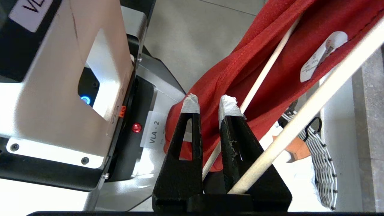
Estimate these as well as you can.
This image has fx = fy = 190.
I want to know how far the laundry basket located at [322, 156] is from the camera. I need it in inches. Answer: 20.1in
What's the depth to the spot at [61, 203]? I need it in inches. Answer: 10.3in
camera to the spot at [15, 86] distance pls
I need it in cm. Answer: 8.5cm
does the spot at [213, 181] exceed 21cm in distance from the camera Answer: yes
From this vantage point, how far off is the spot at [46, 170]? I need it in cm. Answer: 27.2cm
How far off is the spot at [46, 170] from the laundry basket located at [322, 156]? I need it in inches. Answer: 23.8in
